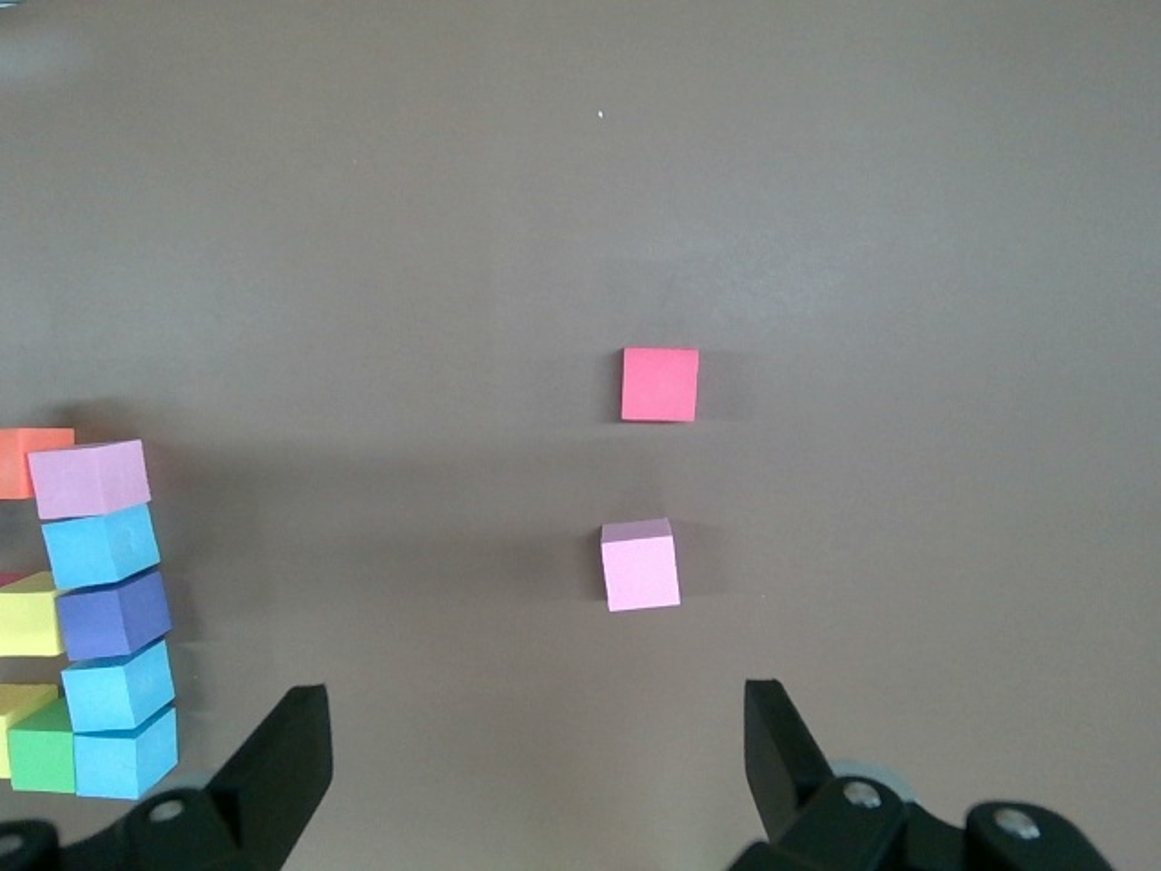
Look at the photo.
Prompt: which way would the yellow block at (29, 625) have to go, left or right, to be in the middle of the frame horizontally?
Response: Right

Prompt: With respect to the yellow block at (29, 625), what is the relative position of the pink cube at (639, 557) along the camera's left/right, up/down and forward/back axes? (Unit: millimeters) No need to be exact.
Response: Right: 548 mm, up: 69 mm, back: 42 mm

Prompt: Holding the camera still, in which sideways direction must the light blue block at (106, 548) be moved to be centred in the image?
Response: Right

